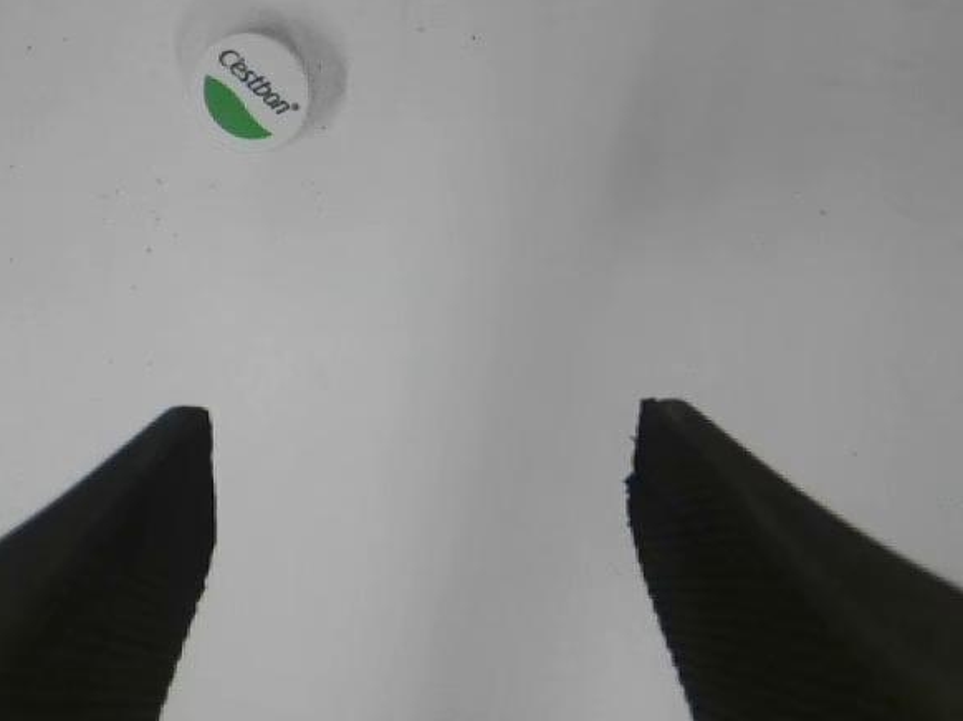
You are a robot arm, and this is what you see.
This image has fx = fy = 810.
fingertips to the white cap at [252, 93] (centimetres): 13
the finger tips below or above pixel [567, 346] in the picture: below
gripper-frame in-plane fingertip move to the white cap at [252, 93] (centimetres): 4 to the left; 3 up
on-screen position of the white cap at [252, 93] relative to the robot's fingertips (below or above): above
